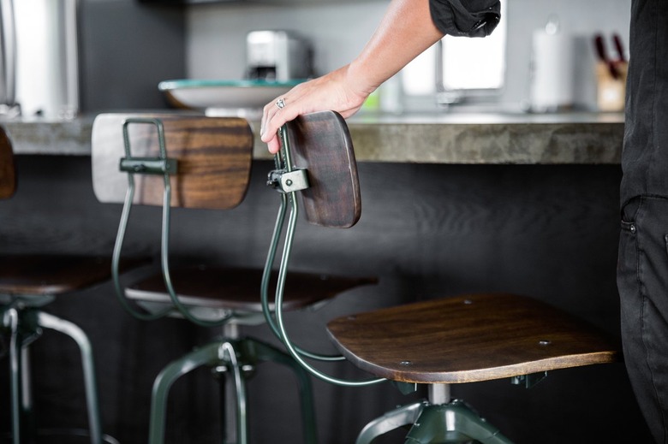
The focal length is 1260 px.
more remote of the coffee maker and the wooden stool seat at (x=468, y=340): coffee maker
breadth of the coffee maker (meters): 0.20
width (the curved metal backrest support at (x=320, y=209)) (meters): 0.12
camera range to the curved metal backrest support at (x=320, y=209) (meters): 1.96
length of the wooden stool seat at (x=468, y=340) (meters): 0.44
